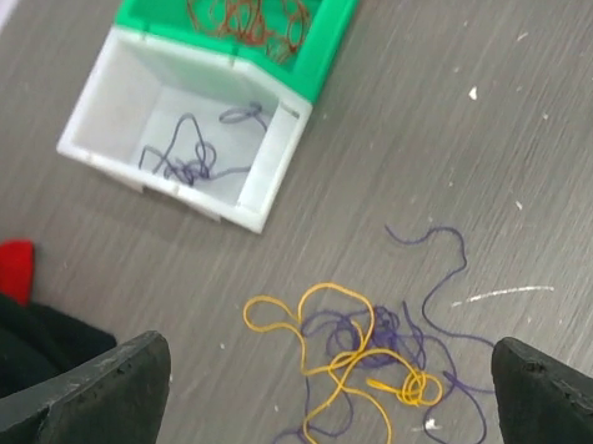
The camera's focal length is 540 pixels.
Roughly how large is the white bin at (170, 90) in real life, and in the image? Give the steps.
True size ≈ 18.6 cm
Edges: (87, 82), (287, 165)
Size in the image = √((287 - 87)² + (165 - 82)²) = 217 px
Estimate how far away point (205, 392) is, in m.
0.472
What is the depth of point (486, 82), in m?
0.461
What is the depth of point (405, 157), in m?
0.466
